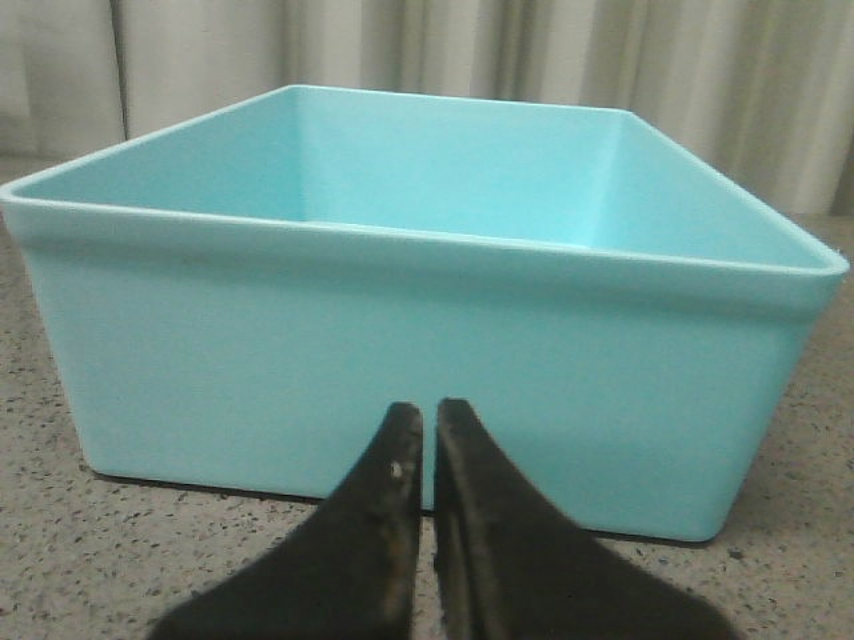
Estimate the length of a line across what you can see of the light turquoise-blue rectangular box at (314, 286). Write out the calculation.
Physical span ~ 21.7 cm
Opposite edges: (24, 254), (804, 342)
Span in pixels = sqrt((804 - 24)**2 + (342 - 254)**2) = 785 px
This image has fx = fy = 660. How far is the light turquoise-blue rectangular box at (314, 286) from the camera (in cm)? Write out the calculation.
Distance = focal length * physical span / span in pixels = 660 * 21.7 / 785 = 18.2 cm
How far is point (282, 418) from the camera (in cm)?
20.7
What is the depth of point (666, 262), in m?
0.17
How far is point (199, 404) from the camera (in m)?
0.21
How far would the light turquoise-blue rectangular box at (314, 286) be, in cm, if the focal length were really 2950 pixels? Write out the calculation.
Distance = focal length * physical span / span in pixels = 2950 * 21.7 / 785 = 81.5 cm
